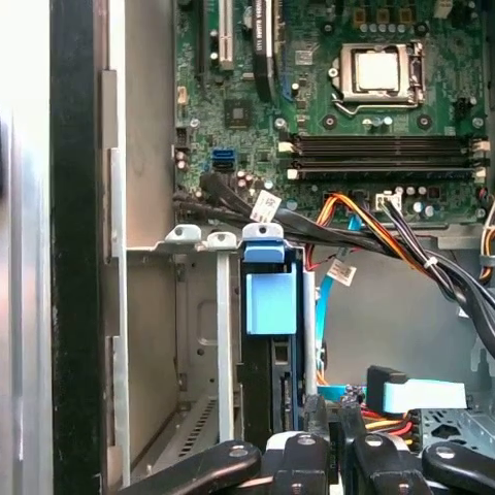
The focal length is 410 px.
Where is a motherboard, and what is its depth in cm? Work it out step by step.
Location: (310, 100)
Edges: (176, 112), (485, 112)
Size in the image = 485 − 176 = 309 px
Physical size ≈ 24.3 cm
Depth = focal length × physical size / size in the image = 410 × 24.3 / 309 = 32.2 cm
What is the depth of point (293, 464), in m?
0.101
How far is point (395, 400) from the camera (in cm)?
18.3
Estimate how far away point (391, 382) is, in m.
0.183
